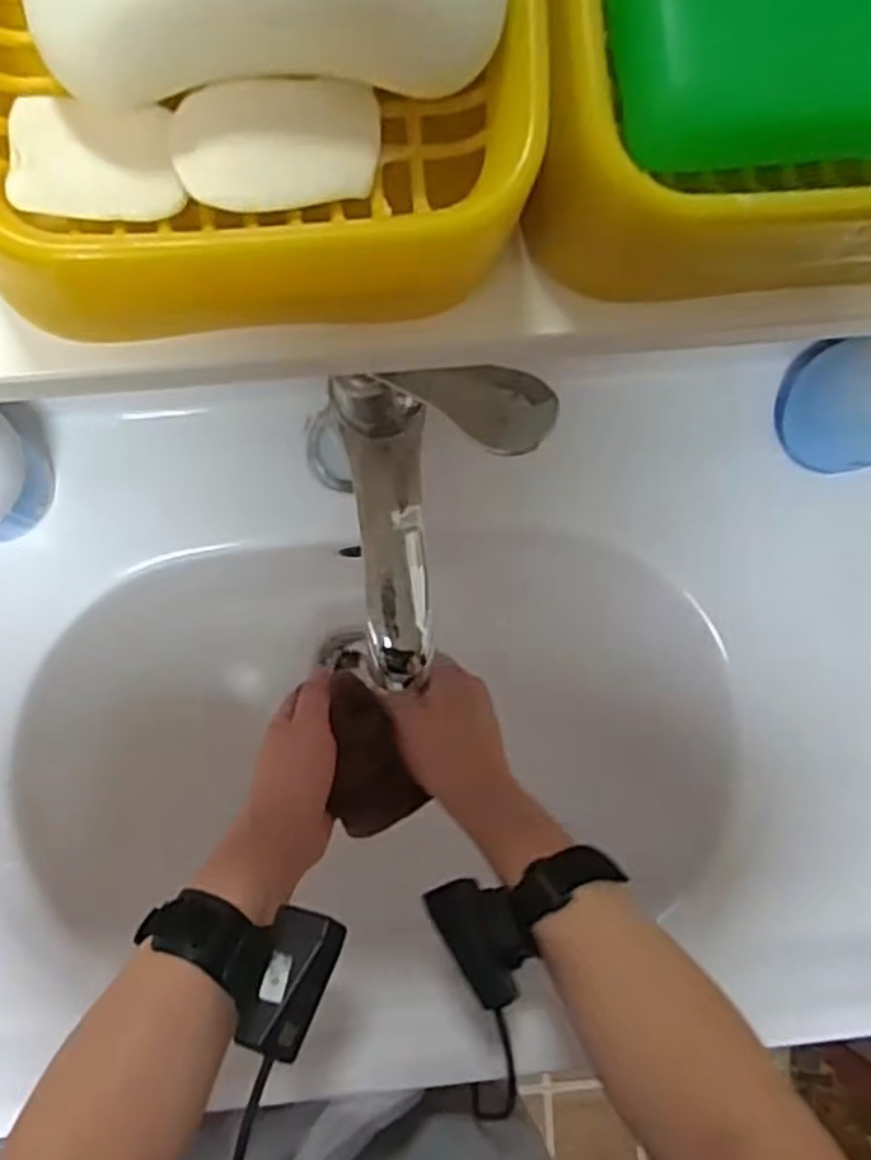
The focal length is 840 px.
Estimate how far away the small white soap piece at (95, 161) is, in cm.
16.8
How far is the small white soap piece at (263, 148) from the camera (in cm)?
17.2
